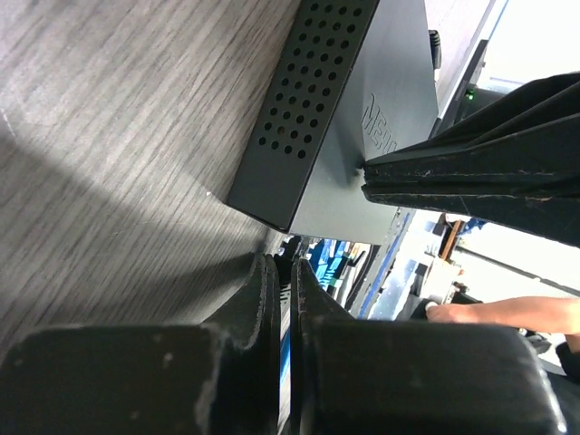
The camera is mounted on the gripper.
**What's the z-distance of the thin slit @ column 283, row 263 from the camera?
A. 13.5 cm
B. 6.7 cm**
A

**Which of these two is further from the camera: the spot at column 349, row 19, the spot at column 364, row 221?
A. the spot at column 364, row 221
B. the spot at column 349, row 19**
A

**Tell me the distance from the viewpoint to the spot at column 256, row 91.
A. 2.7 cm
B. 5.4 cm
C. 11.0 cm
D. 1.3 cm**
C

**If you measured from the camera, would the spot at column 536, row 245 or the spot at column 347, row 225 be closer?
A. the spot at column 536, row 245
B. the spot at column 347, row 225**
B

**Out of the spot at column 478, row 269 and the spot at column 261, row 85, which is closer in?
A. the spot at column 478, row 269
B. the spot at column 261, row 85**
B

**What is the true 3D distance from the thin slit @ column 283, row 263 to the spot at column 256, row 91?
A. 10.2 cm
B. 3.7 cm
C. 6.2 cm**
C

